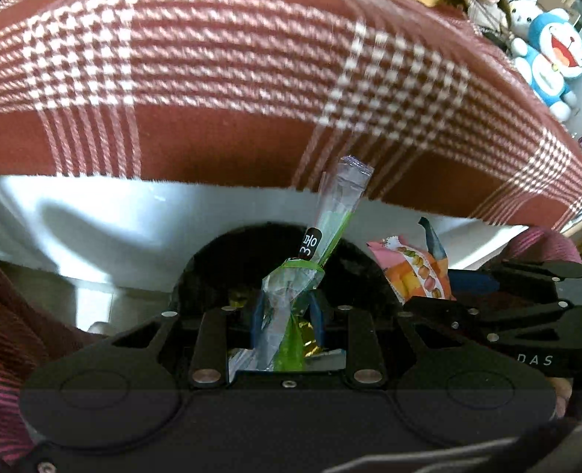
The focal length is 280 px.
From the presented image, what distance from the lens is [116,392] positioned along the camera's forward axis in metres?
0.048

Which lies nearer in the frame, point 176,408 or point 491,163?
point 176,408

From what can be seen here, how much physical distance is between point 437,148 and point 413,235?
23.2cm

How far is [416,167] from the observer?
20.3cm

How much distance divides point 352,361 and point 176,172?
0.599 feet

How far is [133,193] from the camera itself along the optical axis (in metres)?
0.286

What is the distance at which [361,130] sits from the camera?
0.174 metres

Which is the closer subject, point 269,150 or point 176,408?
point 176,408

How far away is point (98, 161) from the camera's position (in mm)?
168

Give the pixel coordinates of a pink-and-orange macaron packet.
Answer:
(416,270)

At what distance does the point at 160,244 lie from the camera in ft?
1.300

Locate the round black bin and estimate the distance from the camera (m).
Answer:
[217,263], 0.327 m

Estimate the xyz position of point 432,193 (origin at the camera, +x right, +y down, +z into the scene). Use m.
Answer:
(0.133, -0.039, 0.233)

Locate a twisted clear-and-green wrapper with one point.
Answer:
[323,242]

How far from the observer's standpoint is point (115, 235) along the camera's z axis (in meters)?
0.369

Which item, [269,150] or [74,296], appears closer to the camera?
[269,150]

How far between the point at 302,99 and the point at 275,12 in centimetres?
5.7

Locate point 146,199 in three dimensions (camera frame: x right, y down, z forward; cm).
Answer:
(-17.3, -4.4, 29.7)

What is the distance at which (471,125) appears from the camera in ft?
0.528

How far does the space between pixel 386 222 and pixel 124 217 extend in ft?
1.176
